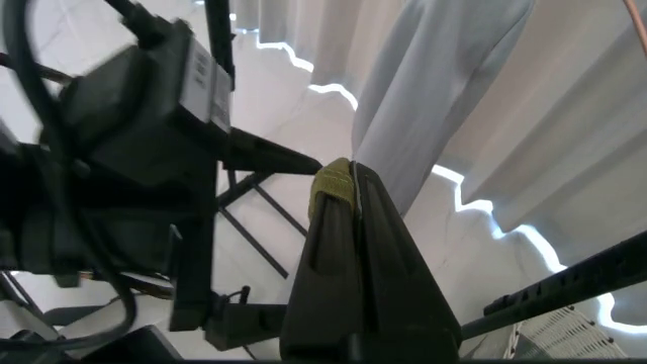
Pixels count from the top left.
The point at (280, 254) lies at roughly 1.024 metres from the camera.
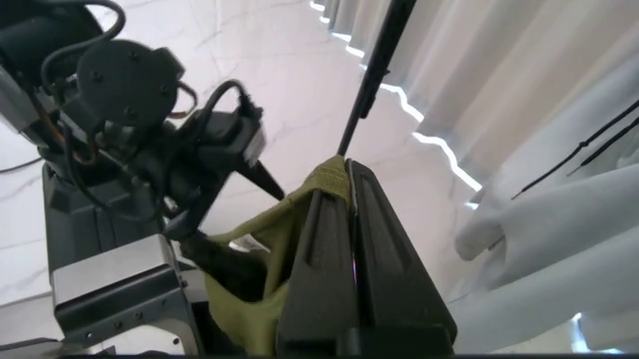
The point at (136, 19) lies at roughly 1.574 metres from the camera.
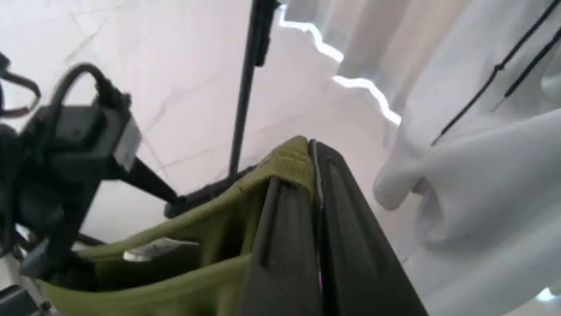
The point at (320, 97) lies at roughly 1.436 metres from the camera.
